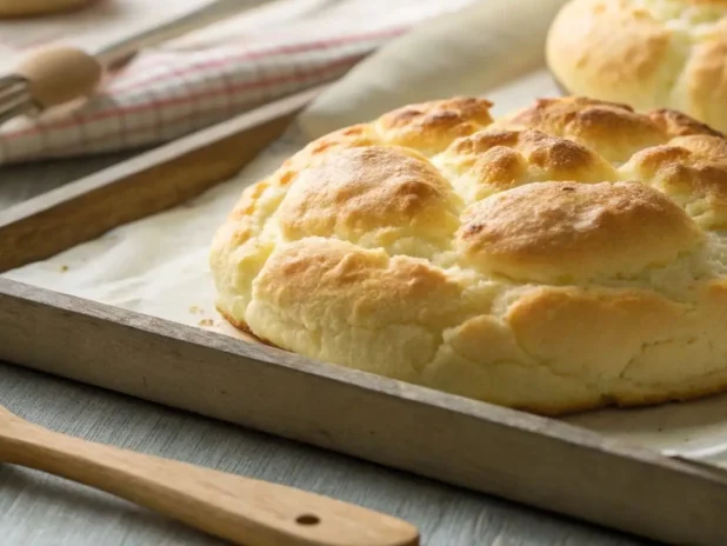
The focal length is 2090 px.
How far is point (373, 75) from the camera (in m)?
0.904
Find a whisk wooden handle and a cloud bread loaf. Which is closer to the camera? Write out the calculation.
Whisk wooden handle: pixel (59, 74), depth ≈ 87.3 cm
Cloud bread loaf: pixel (538, 257), depth ≈ 66.5 cm
Compare the depths: 66.5 < 87.3
Answer: cloud bread loaf
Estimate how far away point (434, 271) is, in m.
0.669
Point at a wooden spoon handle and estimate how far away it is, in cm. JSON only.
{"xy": [205, 492], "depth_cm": 61.9}
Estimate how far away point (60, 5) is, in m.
1.025
